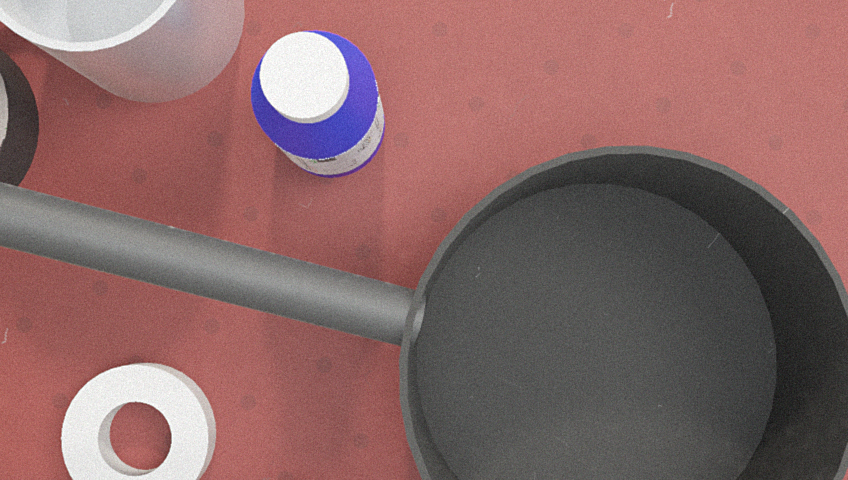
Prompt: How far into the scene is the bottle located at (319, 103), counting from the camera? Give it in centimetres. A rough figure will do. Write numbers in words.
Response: forty-one centimetres

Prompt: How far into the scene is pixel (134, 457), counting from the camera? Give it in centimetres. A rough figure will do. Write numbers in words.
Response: fifty-three centimetres

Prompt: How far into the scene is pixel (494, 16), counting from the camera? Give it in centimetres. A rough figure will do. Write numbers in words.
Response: fifty-four centimetres

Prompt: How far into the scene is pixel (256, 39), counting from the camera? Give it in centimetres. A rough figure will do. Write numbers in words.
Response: fifty-four centimetres

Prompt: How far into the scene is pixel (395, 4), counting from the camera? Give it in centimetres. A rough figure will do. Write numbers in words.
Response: fifty-four centimetres

